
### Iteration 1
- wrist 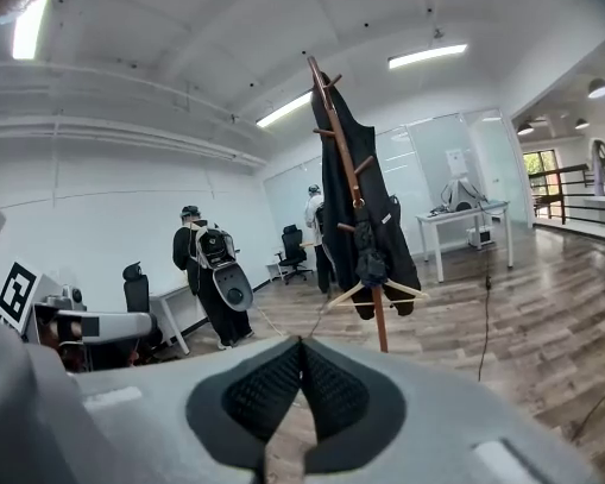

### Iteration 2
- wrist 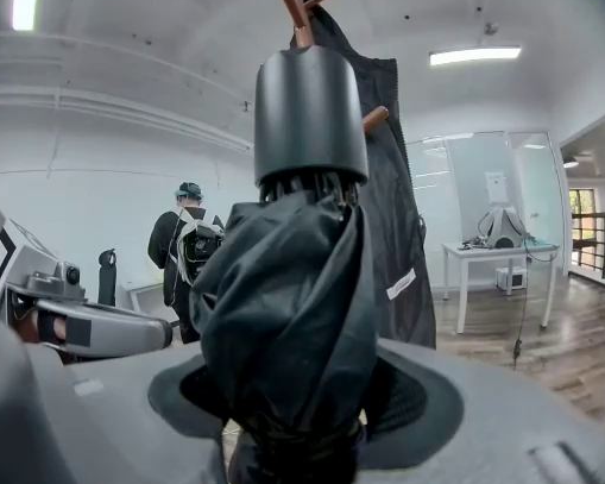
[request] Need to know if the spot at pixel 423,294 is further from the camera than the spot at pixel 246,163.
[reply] no
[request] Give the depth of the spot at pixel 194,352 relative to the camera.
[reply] Approximately 0.07 metres.
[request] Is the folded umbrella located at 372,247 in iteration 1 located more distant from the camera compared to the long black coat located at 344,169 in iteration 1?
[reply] no
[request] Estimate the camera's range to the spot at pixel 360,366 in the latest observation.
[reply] 0.07 metres from the camera.
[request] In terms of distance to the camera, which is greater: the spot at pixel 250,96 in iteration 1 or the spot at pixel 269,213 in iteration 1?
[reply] The farther one is the spot at pixel 269,213 in iteration 1.
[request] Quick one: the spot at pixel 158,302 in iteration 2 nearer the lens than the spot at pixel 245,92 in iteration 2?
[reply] yes
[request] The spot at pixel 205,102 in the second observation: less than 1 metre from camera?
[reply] no
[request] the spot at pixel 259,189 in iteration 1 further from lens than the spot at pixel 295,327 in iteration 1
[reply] yes
